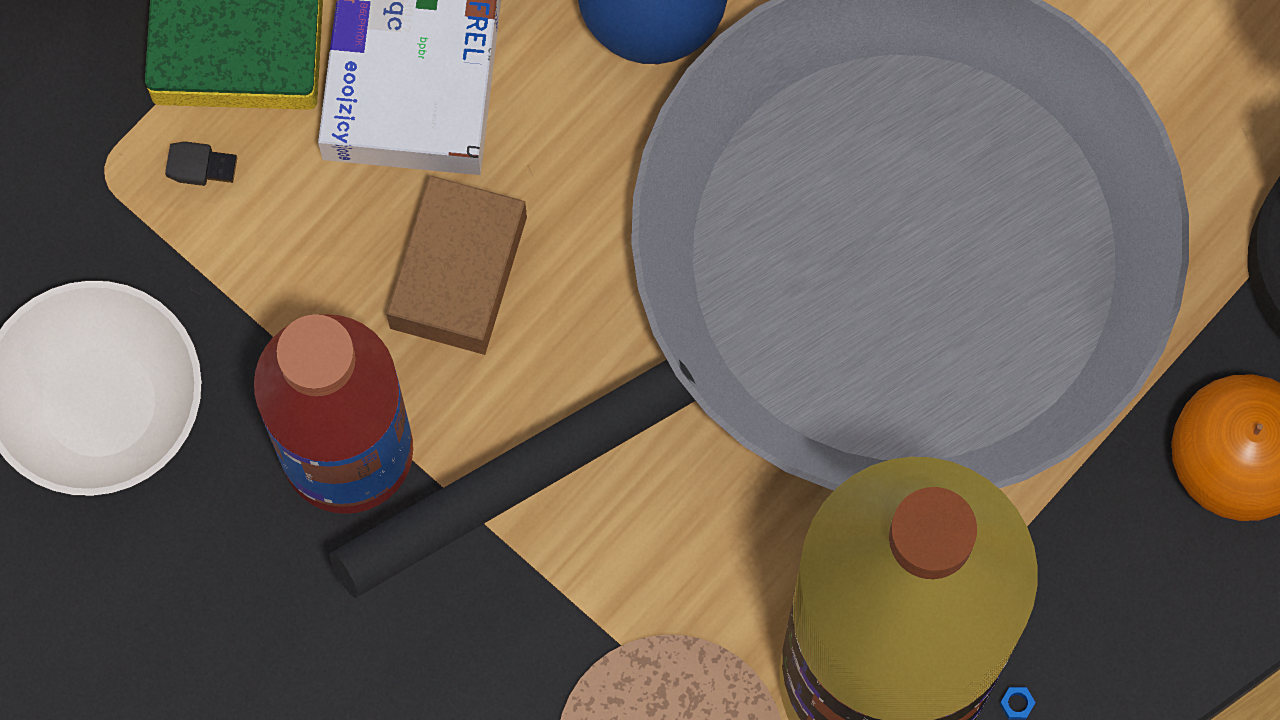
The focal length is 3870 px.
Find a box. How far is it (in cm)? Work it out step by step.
Pixel: (457, 265)
Edge pixels: (433, 340), (479, 189)
Apparent span = sqrt((479 - 433)^2 + (340 - 189)^2) = 158 px
Physical span ≈ 6.9 cm
Depth = focal length * physical span / apparent span = 3870 * 6.9 / 158 = 169.0 cm
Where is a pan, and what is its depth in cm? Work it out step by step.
Pixel: (877, 255)
Edge pixels: (703, 53), (772, 463)
Apparent span = sqrt((772 - 703)^2 + (463 - 53)^2) = 416 px
Physical span ≈ 18.5 cm
Depth = focal length * physical span / apparent span = 3870 * 18.5 / 416 = 172.1 cm
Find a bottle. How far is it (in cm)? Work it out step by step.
Pixel: (334, 412)
Edge pixels: (267, 430), (401, 396)
Apparent span = sqrt((401 - 267)^2 + (430 - 396)^2) = 138 px
Physical span ≈ 5.6 cm
Depth = focal length * physical span / apparent span = 3870 * 5.6 / 138 = 157.0 cm
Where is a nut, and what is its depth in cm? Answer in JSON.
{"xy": [1012, 713], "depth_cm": 164.8}
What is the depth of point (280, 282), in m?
1.702
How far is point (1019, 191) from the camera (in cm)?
170.8
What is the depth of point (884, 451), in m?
1.678
